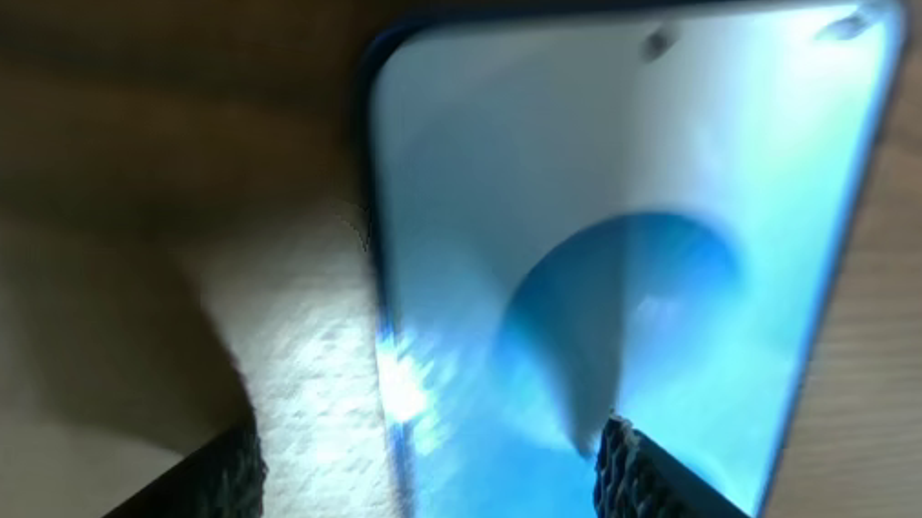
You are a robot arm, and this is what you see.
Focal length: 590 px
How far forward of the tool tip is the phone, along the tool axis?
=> Around 0.9 cm forward.
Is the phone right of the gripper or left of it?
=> Right, as far as I can tell.
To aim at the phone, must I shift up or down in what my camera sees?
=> I'd say up.
